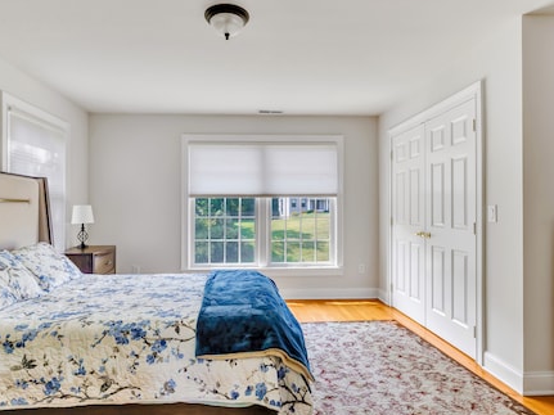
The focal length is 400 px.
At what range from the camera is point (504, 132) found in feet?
9.22

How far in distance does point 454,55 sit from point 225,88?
6.86 ft

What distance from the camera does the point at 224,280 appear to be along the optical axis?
2.99 metres

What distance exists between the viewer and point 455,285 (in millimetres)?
3472

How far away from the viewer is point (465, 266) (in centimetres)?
331

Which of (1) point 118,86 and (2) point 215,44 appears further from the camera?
(1) point 118,86

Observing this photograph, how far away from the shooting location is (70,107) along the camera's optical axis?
4.47m

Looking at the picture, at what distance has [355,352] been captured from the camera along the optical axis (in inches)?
134

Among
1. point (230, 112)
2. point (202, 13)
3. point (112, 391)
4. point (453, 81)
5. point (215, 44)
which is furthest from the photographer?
point (230, 112)

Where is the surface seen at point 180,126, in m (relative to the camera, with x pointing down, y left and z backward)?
(-1.05, 1.25, -5.14)

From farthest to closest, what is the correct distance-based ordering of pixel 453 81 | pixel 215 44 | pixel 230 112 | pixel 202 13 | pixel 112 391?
pixel 230 112
pixel 453 81
pixel 215 44
pixel 202 13
pixel 112 391

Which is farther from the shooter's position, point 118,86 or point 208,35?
point 118,86

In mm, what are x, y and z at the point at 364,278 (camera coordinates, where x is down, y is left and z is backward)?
(938, -1154, -5399)

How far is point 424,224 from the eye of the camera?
158 inches

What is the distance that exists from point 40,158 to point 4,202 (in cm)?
82

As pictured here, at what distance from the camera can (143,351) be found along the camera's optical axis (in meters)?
2.02

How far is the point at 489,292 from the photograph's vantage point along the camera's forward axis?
3.01 metres

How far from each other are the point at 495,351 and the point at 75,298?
2.93 metres

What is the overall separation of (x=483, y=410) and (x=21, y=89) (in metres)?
4.29

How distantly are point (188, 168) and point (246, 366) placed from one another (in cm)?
351

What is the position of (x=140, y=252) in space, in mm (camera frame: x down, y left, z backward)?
(572, 1745, -5091)

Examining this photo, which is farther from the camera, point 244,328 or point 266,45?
point 266,45

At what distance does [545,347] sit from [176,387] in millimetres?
2334
